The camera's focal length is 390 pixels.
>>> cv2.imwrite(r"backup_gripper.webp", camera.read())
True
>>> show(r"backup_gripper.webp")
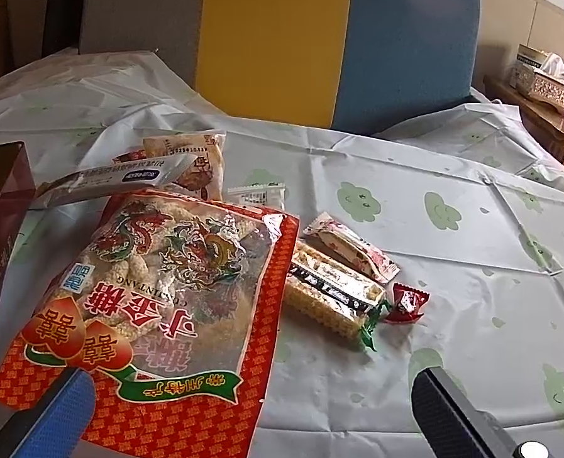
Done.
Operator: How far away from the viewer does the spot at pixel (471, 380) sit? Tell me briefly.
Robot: Close to 22.3 centimetres.
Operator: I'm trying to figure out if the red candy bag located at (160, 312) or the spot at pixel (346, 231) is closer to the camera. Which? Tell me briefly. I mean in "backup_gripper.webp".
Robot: Going with the red candy bag located at (160, 312).
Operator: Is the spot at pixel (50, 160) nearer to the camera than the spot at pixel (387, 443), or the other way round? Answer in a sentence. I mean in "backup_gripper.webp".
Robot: The spot at pixel (387, 443) is the nearer one.
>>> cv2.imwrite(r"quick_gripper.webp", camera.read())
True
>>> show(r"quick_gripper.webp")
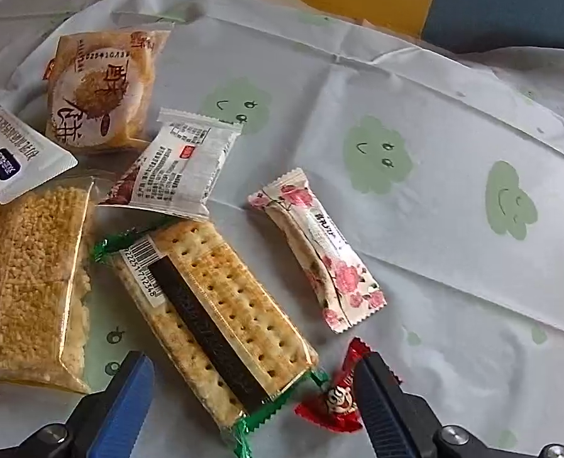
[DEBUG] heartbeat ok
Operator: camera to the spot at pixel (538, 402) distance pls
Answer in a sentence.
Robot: I'd say 15.4 centimetres.
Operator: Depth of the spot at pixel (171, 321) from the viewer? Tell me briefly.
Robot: Roughly 14.2 centimetres.
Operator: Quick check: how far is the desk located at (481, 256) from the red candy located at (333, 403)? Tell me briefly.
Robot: Looks like 12.4 centimetres.
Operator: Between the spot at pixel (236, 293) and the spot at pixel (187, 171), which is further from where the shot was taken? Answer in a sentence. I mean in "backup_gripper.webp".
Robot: The spot at pixel (187, 171) is further away.
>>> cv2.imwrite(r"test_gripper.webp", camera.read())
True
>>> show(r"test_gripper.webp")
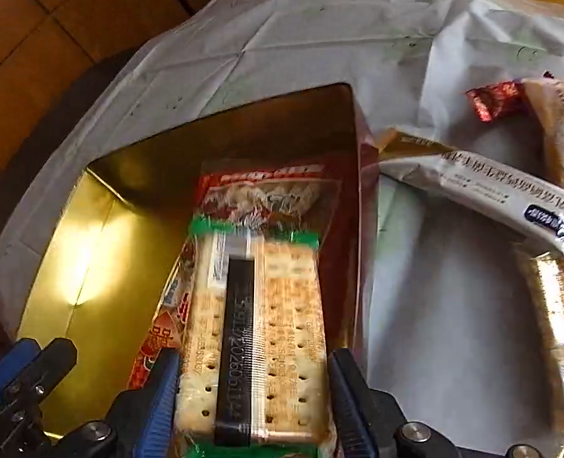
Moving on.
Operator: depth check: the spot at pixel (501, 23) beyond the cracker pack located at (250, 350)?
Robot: yep
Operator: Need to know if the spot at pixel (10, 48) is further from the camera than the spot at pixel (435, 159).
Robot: yep
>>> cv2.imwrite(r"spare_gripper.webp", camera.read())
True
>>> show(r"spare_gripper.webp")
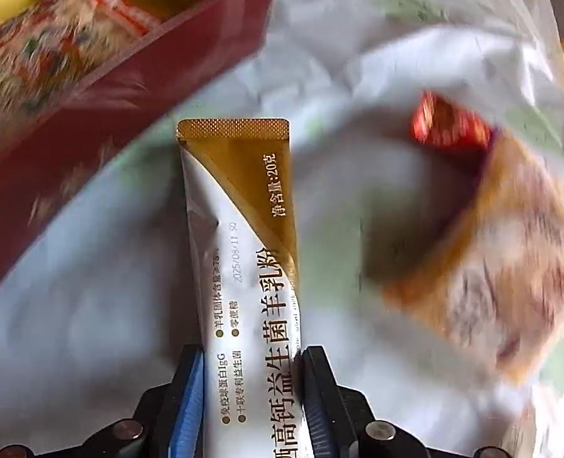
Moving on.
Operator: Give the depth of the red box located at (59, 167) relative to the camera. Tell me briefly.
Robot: 11.1 centimetres from the camera.
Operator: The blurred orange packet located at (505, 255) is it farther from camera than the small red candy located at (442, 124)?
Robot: nope
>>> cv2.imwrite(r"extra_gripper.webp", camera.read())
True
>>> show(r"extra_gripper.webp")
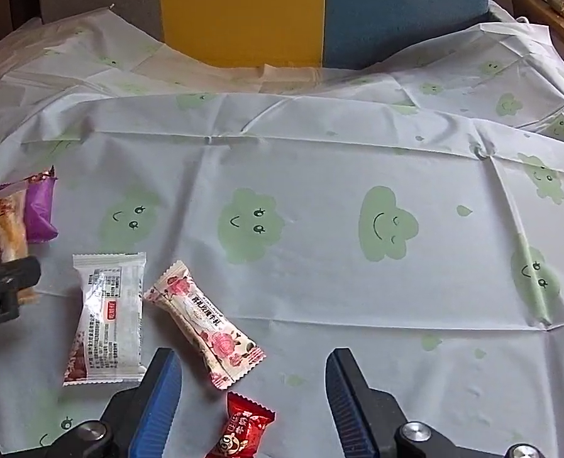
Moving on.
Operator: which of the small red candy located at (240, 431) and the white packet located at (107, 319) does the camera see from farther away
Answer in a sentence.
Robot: That would be the white packet.
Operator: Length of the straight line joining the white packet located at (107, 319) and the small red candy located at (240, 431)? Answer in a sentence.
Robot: I'd say 10.3 centimetres.
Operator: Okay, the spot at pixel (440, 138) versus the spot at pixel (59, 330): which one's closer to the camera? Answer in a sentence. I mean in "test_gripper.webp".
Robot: The spot at pixel (440, 138) is the nearer one.
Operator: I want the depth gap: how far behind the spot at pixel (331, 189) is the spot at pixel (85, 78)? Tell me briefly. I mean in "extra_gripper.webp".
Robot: 18.2 centimetres farther.
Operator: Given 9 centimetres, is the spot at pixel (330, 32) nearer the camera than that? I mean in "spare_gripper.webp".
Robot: nope
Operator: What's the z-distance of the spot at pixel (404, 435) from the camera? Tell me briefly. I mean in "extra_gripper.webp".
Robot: Somewhere near 7.0 centimetres.
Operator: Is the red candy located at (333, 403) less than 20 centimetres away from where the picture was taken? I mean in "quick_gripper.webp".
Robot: yep
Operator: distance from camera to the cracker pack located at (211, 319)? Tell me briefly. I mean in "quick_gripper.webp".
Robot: Roughly 14.3 centimetres.
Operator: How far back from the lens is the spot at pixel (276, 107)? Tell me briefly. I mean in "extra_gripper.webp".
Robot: 36.1 centimetres or so.
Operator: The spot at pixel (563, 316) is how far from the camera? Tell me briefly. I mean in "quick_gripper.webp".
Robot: 18.3 centimetres, roughly.
